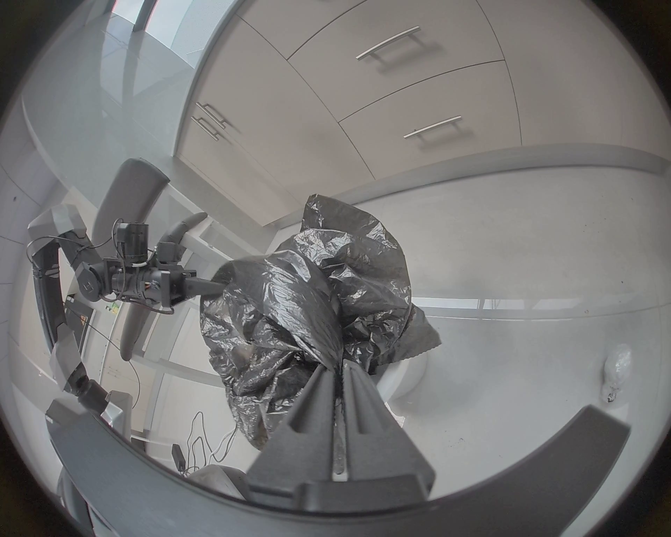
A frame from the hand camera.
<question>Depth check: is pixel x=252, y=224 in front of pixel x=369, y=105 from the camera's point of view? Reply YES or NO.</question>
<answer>NO</answer>
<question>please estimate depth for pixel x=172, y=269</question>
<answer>approx. 8.3 in</answer>
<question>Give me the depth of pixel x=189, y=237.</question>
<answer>approx. 10.9 in</answer>
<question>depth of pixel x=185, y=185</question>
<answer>approx. 28.7 in</answer>
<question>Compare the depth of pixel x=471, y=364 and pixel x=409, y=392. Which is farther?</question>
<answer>pixel x=409, y=392</answer>
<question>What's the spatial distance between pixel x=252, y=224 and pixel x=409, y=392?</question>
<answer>approx. 43.9 in</answer>
